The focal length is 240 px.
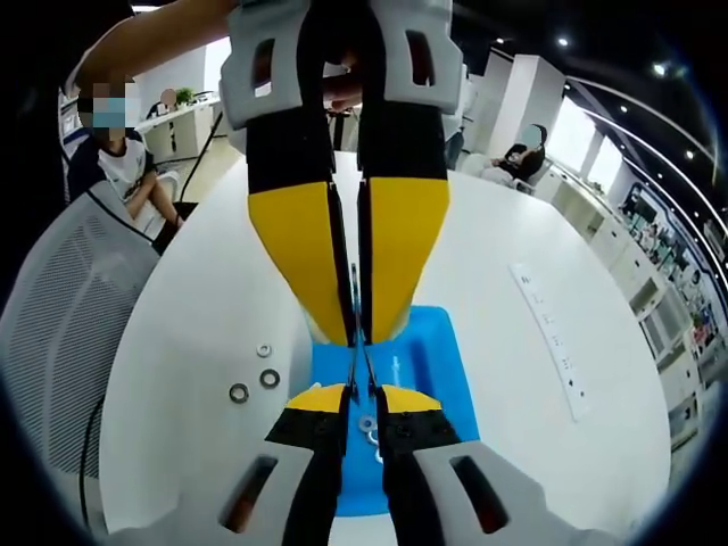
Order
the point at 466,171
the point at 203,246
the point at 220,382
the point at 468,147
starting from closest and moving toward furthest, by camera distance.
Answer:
the point at 220,382 → the point at 203,246 → the point at 466,171 → the point at 468,147

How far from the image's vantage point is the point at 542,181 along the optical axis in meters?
2.18

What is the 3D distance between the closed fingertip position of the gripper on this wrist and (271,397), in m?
0.11

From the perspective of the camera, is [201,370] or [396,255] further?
[201,370]

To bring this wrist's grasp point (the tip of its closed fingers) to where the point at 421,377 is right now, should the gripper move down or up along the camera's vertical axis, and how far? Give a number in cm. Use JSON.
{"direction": "down", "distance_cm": 3.5}

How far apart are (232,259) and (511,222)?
23.59 inches

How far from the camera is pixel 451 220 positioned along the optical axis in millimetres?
449

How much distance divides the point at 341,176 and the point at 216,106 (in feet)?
12.46

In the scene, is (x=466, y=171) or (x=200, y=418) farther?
(x=466, y=171)

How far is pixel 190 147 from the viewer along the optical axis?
7.107ft

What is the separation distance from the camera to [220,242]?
0.30m

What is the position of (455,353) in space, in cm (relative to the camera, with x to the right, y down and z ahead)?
(7.5, 6.4, 18.6)

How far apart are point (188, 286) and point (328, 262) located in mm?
279

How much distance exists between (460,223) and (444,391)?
1.150 feet

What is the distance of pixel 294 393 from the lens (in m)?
0.19

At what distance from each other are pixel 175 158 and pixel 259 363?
3678 mm

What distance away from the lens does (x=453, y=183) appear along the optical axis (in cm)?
60.1

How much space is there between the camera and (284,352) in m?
0.21

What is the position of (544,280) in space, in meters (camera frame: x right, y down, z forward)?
(0.343, 0.005, 0.374)

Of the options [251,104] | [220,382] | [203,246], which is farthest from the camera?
[203,246]

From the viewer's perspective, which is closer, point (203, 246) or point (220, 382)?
point (220, 382)

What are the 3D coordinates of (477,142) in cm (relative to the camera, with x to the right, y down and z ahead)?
(197.8, -242.4, 349.9)

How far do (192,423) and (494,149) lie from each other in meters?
4.53

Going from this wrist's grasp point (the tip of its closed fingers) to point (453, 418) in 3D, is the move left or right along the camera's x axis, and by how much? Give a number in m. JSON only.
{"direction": "right", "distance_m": 0.068}

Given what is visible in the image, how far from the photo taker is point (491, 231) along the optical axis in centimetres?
45.4

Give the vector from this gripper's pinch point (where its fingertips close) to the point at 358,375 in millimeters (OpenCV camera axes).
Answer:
(-11, 29, 84)

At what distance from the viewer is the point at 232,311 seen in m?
0.23
